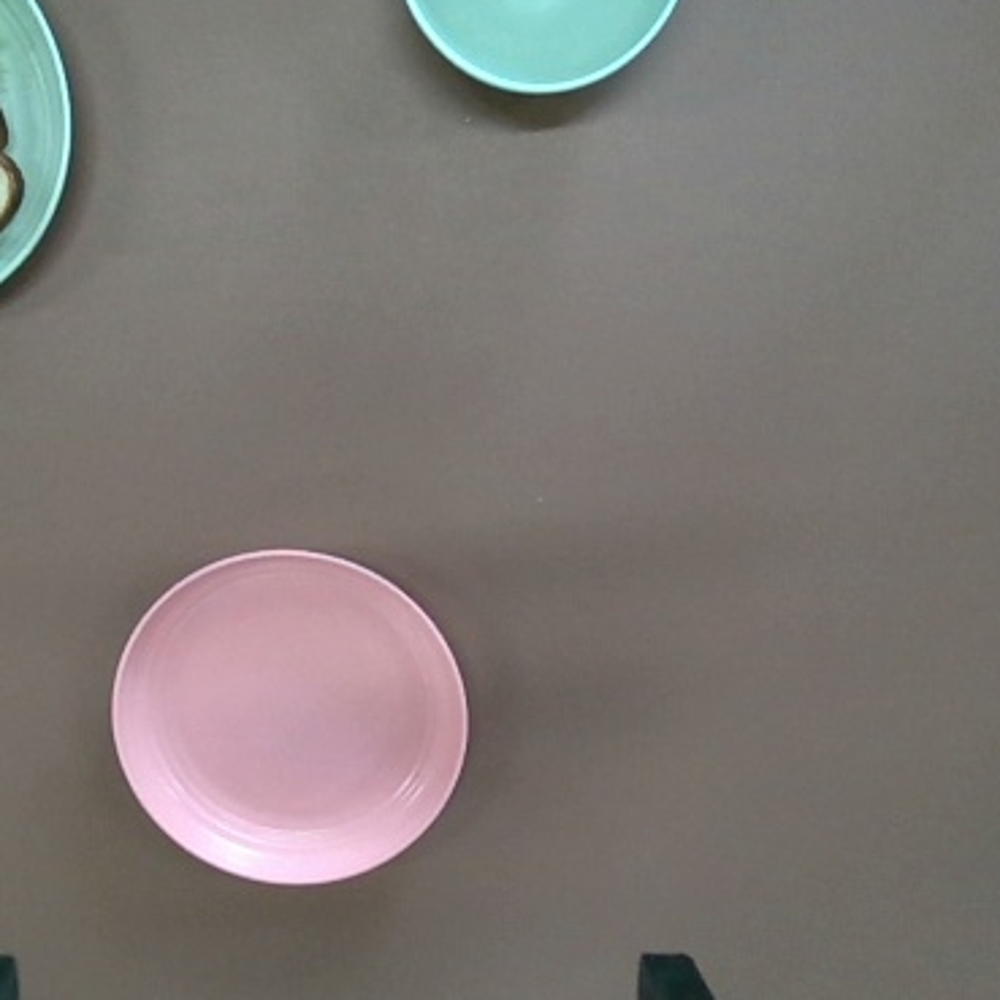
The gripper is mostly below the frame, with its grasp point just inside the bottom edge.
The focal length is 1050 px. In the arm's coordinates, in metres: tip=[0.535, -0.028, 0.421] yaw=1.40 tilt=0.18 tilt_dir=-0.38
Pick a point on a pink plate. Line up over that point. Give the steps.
Pink plate: at (291, 716)
Going straight down, the gripper lands at: (408, 491)
Gap right in the picture ≈ -0.069 m
Gap up in the picture ≈ -0.131 m
Picture right, in the arm's axes = (cos(yaw), sin(yaw)) = (cos(1.40), sin(1.40)) = (0.170, 0.985)
Picture up, in the arm's axes = (-sin(yaw), cos(yaw)) = (-0.985, 0.170)
Move = gap right * picture right + gap up * picture up = -0.069 * (0.170, 0.985) + (-0.131) * (-0.985, 0.170) = (0.117, -0.090) m
Goal = tip + move = (0.535, -0.028) + (0.117, -0.090) = (0.652, -0.118) m
Length of the move = sqrt(0.117^2 + (-0.090)^2) = 0.148 m
Lined up already (within 0.02 m)? 0.148 >= 0.02, so no
